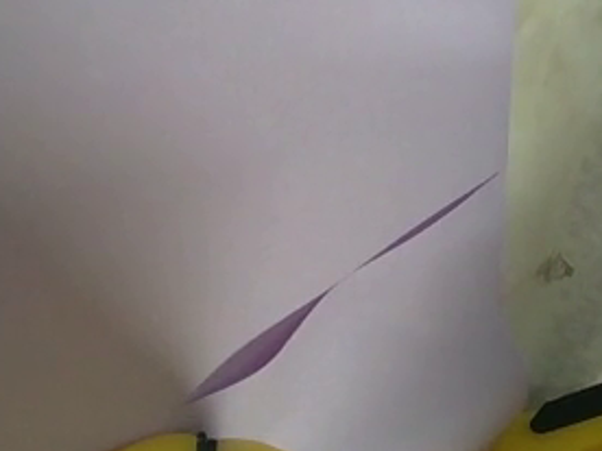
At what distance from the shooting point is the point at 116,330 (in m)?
0.08

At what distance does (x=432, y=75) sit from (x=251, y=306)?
1.46 inches

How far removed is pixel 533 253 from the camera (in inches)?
5.77

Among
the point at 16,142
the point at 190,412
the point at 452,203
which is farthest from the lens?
the point at 452,203

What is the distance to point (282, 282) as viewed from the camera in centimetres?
9.8

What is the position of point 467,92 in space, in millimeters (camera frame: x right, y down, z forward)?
(22, -18, 115)

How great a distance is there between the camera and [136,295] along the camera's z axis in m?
0.08

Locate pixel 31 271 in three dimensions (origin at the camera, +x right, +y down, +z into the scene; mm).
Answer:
(-23, 4, 72)

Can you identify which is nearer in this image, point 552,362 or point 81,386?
point 81,386

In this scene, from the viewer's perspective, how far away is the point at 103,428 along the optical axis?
8.4cm

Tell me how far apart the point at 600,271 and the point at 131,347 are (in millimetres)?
115

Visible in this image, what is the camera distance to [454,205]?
12.2cm

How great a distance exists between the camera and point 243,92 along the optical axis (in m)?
0.08

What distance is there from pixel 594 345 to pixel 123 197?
5.19 inches

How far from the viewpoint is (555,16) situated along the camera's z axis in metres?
0.13

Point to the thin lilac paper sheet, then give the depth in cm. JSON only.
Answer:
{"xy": [20, 14], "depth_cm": 6.3}

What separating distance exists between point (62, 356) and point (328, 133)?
3.8 centimetres

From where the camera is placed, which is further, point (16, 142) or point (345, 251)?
point (345, 251)
